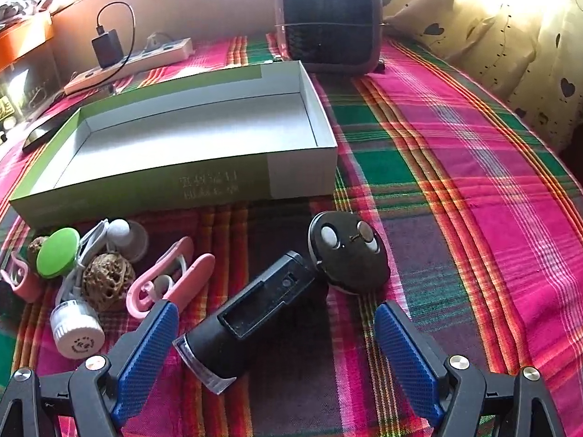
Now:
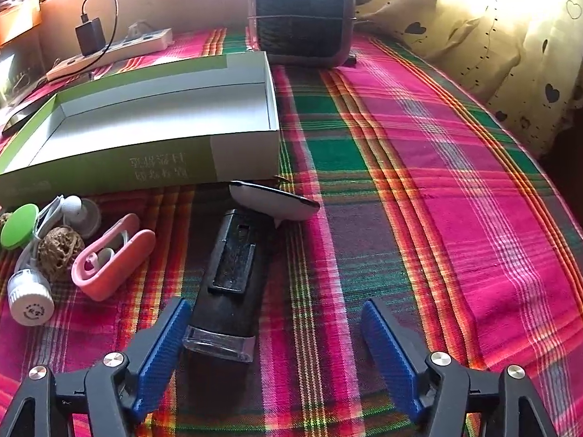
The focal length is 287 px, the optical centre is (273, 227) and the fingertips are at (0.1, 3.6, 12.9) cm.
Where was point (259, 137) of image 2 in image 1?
[317, 154]
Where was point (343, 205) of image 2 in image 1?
[399, 220]
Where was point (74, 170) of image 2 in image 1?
[113, 189]
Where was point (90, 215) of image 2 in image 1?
[137, 237]
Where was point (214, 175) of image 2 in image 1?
[268, 192]
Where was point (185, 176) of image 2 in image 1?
[237, 194]
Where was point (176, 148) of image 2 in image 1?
[230, 167]
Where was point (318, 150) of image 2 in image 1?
[367, 163]
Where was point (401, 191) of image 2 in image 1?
[450, 202]
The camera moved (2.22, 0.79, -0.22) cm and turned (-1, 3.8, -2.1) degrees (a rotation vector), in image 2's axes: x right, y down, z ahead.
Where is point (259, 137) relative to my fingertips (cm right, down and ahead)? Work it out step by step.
In image 1: (317, 154)
Lens distortion: small
Corrected for the turn = (317, 154) rotated by (1, -3.8, 2.1) degrees = (301, 151)
Disparity in x = 301 − 259 = 42 px
Pixels from centre = 301 − 273 = 28 px
Depth = (focal length × move right − pixels from centre × move ahead) ÷ disparity = (287 × 2.22 − 28 × (-0.22)) ÷ 42 = (637.14 − (-6.16)) ÷ 42 = 643.3 ÷ 42 = 15.3 cm
Right of the camera ≈ -0.8 cm
Down from the camera ≈ -5.0 cm
Offset = (right, down, depth) − fingertips = (-0.8, -5.0, 15.3) − (0.1, 3.6, 12.9) = (-0.9, -8.6, 2.4) cm
Would closing now pinch that exact spot? no
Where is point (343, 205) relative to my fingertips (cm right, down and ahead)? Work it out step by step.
In image 1: (399, 220)
Lens distortion: too large to triangulate
Estimated depth ≈ 16.1 cm
Right of the camera = (x − centre x) × depth ÷ focal length = (343 − 273) × 16.1 ÷ 287 = 3.9 cm
Down from the camera = (y − centre y) × depth ÷ focal length = (205 − 227) × 16.1 ÷ 287 = -1.2 cm
Offset = (right, down, depth) − fingertips = (3.9, -1.2, 16.1) − (0.1, 3.6, 12.9) = (3.8, -4.8, 3.2) cm
Would closing now pinch that exact spot? no
